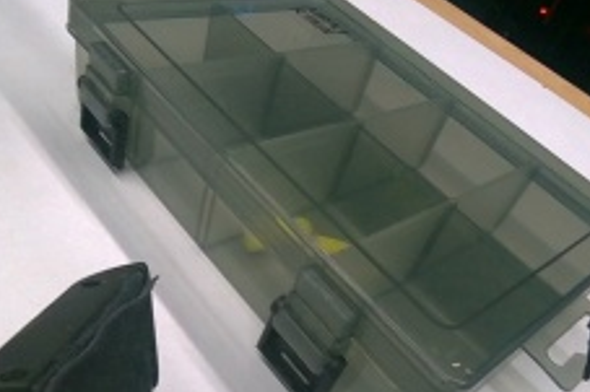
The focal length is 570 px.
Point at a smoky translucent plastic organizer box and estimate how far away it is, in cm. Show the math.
Position in the image: (409, 237)
Edges: (70, 9), (564, 382)
Apparent span = √((564 − 70)² + (382 − 9)²) = 619 px
Actual span ≈ 21.0 cm
Distance = focal length × actual span ÷ apparent span = 570 × 21.0 ÷ 619 = 19.3 cm
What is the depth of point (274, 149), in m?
0.188
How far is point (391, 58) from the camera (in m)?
0.268
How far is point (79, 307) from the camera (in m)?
0.078
